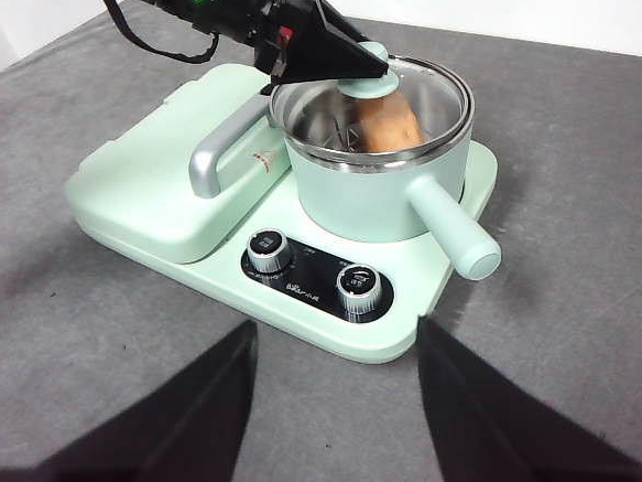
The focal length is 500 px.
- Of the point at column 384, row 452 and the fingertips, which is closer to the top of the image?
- the fingertips
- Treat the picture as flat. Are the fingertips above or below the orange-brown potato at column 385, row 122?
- below
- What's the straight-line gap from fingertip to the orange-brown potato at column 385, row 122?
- 29.4 cm
